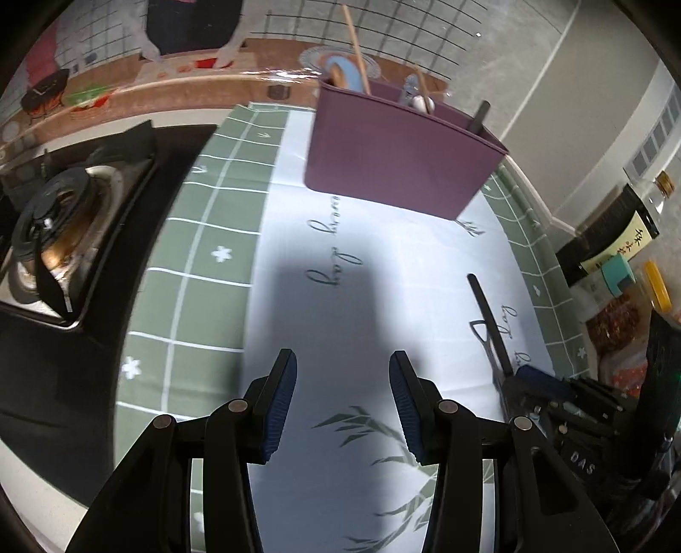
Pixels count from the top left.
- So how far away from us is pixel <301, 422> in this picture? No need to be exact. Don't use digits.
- fourteen centimetres
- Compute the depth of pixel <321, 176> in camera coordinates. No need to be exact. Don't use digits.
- twenty-two centimetres
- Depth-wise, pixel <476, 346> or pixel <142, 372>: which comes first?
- pixel <142, 372>
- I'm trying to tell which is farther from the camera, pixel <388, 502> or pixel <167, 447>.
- pixel <388, 502>
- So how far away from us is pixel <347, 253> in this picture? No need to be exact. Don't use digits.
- twenty-one centimetres
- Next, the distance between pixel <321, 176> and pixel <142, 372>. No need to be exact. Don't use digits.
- twenty-one centimetres
